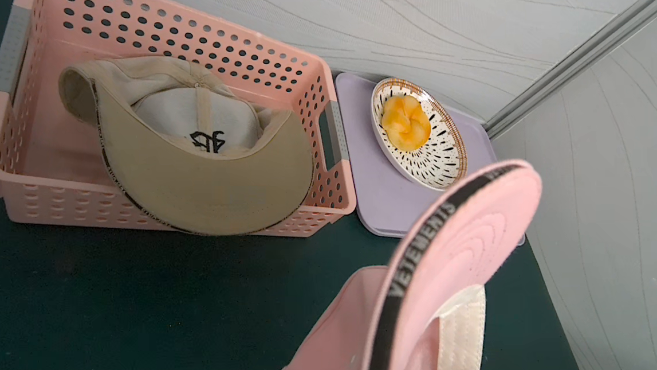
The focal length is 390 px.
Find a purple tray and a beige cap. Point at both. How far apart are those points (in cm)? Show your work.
Purple tray: pixel (393, 201), depth ~ 56.5 cm
Beige cap: pixel (206, 158), depth ~ 33.5 cm
Difference across the image ~ 18.2 cm
Depth difference = 56.5 - 33.5 = 23.0 cm
Distance = sqrt(difference across the image**2 + depth difference**2) = sqrt(18.2**2 + 23.0**2) = 29.3 cm
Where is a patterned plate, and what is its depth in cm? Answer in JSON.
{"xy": [435, 164], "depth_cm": 65.4}
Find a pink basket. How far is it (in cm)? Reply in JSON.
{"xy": [80, 16], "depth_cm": 37.1}
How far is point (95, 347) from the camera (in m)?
0.297
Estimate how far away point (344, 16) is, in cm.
56.8
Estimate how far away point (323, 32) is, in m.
0.583
